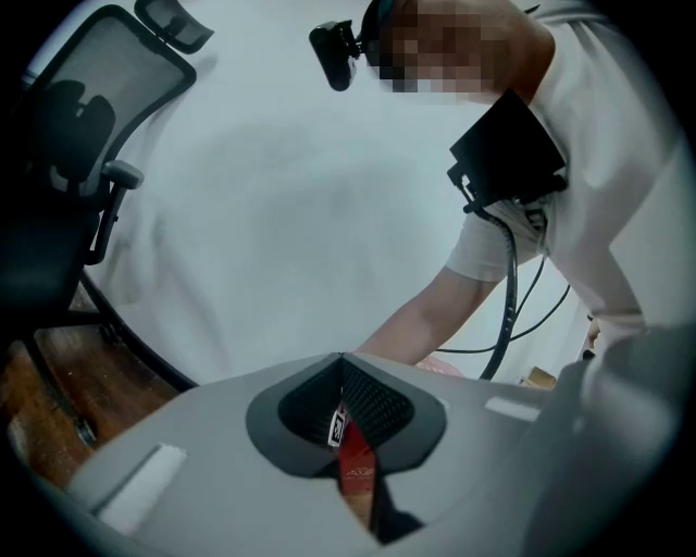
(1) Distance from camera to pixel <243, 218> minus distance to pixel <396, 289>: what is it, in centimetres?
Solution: Roughly -8.2 centimeters
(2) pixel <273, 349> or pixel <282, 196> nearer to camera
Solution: Pixel <282, 196>
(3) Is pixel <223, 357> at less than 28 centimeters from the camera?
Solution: No
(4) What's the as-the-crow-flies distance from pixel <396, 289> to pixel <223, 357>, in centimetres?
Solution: Roughly 49.3 centimeters
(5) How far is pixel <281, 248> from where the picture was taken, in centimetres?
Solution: Roughly 33.7 centimeters
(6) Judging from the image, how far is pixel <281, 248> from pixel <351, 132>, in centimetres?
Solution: Roughly 31.8 centimeters
